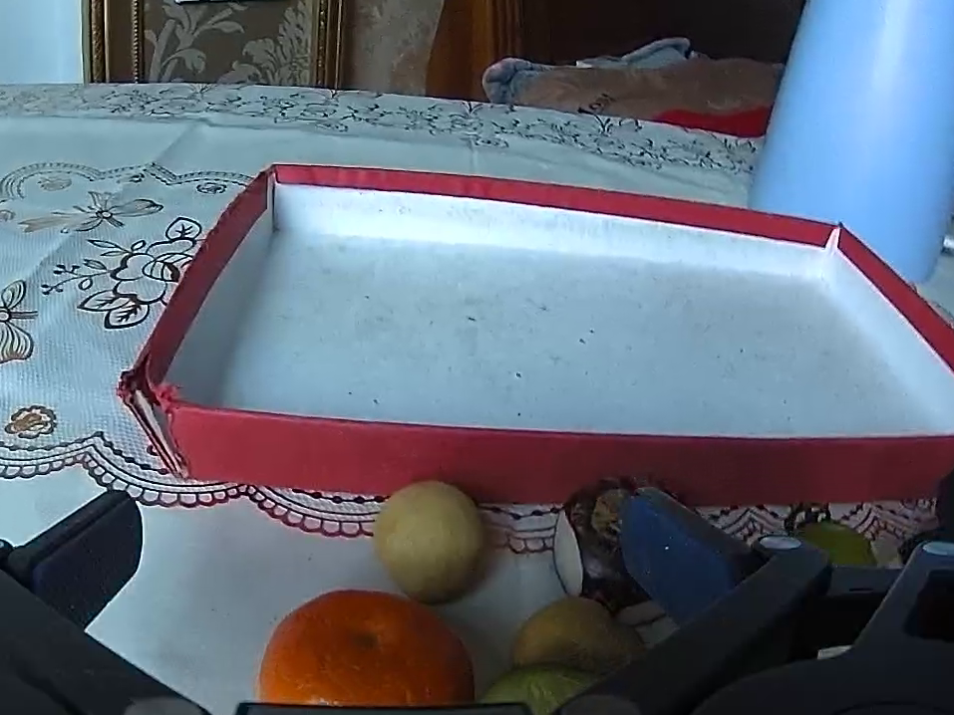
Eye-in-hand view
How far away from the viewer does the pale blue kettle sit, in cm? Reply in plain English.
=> The depth at the pale blue kettle is 38.1 cm.
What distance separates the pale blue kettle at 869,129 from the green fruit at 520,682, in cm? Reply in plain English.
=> The direct distance between the pale blue kettle at 869,129 and the green fruit at 520,682 works out to 41.5 cm.
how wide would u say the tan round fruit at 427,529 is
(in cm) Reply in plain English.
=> The real width of the tan round fruit at 427,529 is roughly 2.7 cm.
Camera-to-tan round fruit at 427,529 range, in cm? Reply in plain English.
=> The estimated depth of the tan round fruit at 427,529 from the camera is 17.8 cm.
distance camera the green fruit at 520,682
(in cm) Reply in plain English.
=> The camera is separated from the green fruit at 520,682 by 13.3 cm.
